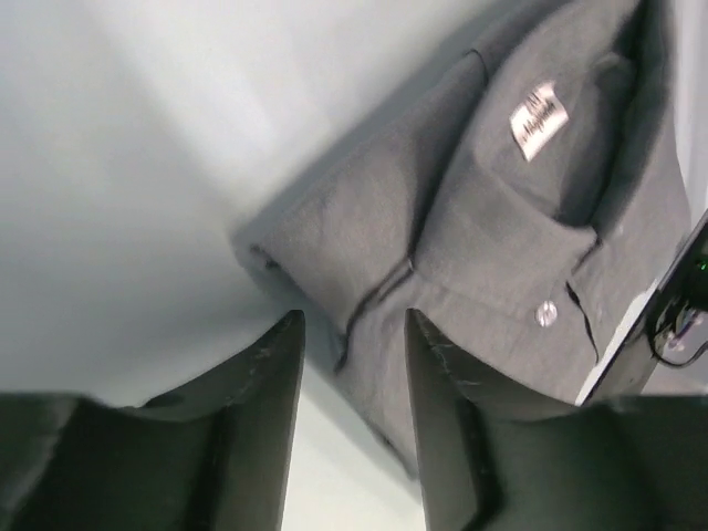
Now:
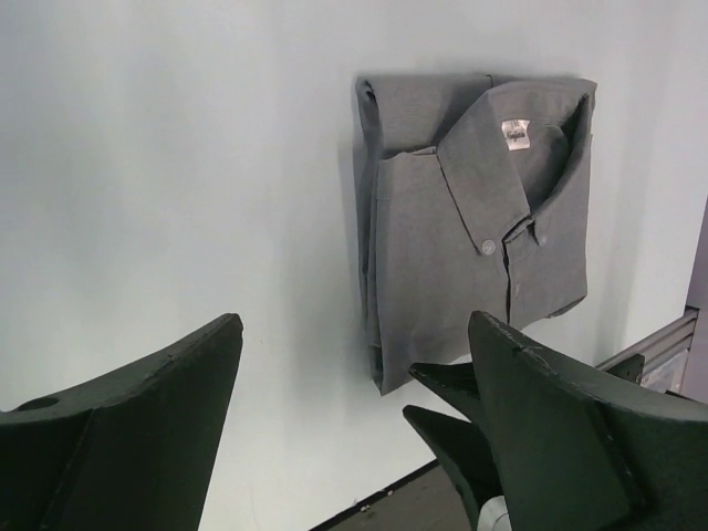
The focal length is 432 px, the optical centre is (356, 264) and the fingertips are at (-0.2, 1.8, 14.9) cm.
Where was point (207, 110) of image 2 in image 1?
out of view
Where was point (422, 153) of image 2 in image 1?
[391, 286]
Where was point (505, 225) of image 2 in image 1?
[561, 270]
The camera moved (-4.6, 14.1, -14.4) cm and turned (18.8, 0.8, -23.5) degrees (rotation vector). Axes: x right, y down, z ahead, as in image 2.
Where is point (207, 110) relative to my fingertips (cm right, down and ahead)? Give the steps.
In image 1: out of view, so can't triangulate
Depth ≈ 22.8 cm
Right of the camera = (x - centre x) * depth / focal length = (207 - 356) * 22.8 / 432 = -7.9 cm
Down from the camera = (y - centre y) * depth / focal length = (110 - 264) * 22.8 / 432 = -8.1 cm
From the fingertips = (right, down, depth) - fingertips = (-7.9, -8.1, 22.8) - (-0.2, 1.8, 14.9) = (-7.7, -9.9, 7.9) cm
Is that point where the fingertips would close? no
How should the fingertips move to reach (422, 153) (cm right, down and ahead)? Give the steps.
In image 1: (391, 286)
Lens distortion: small
Corrected for the turn = (391, 286) rotated by (-18.8, -0.8, 23.5) degrees = (345, 444)
Shift in y = 444 - 153 = 291 px
Pixels from centre = 444 - 264 = 180 px
Depth = (focal length * move down - pixels from centre * move ahead) / shift = (432 * 14.1 - 180 * (-14.4)) / 291 = (6091.2 - (-2592)) / 291 = 8683.2 / 291 = 29.8 cm
Right of the camera = (x - centre x) * depth / focal length = (422 - 356) * 29.8 / 432 = 4.6 cm
Down from the camera = (y - centre y) * depth / focal length = (153 - 264) * 29.8 / 432 = -7.7 cm
From the fingertips = (right, down, depth) - fingertips = (4.6, -7.7, 29.8) - (-0.2, 1.8, 14.9) = (4.8, -9.5, 14.9) cm
Is that point where the fingertips would close? no
